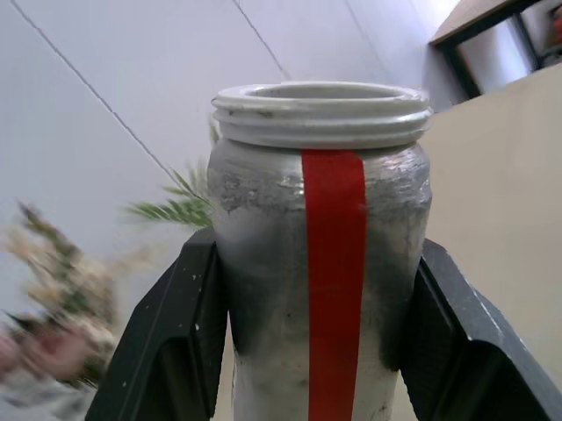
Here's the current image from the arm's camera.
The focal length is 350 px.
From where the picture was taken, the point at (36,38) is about 59.2 cm away.
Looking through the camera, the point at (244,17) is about 82.4 cm away.
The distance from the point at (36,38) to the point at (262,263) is 74.4 cm.
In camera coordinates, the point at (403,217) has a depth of 6.2 cm.
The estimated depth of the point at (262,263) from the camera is 6.4 cm.
